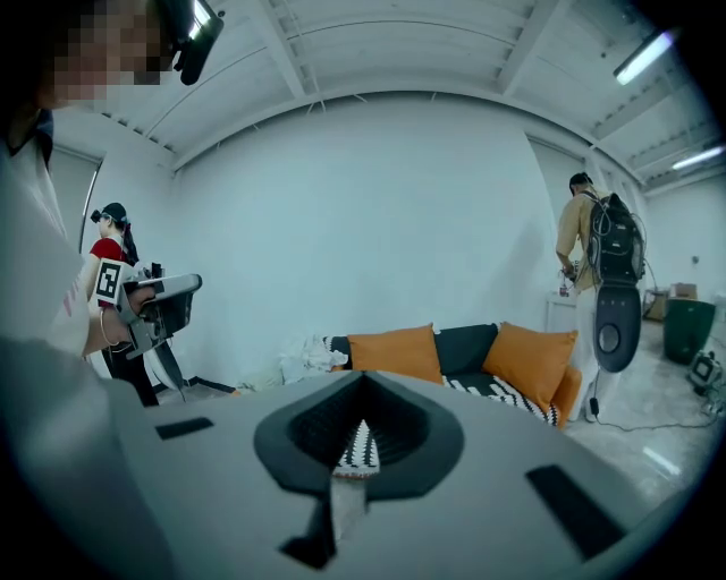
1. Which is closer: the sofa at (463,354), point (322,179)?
the sofa at (463,354)
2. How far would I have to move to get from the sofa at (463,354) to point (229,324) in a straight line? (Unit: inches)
70.6 in
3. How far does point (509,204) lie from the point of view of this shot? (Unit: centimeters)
96.9 cm
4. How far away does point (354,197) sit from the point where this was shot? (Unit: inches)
42.3 in
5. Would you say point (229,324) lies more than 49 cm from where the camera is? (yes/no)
yes
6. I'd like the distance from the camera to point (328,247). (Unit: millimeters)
1106 mm
